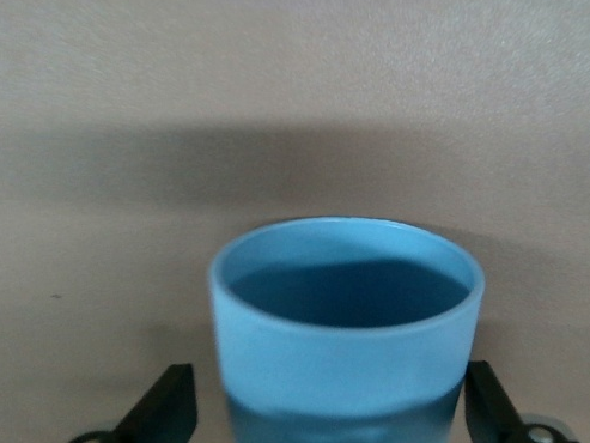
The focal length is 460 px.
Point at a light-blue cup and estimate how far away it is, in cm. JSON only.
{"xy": [347, 315], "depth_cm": 18.0}
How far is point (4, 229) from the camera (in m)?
0.174
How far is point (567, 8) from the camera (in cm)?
14.9
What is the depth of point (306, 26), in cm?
15.4
